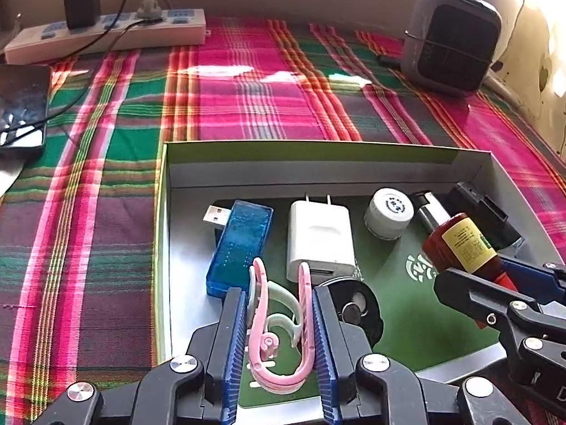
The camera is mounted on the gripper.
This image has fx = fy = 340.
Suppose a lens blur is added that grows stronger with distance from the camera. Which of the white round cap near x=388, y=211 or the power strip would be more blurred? the power strip
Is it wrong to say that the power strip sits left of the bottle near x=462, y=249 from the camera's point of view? no
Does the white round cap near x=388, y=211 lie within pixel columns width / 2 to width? yes
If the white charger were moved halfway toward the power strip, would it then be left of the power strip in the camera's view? no
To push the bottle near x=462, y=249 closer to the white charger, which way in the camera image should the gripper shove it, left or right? left
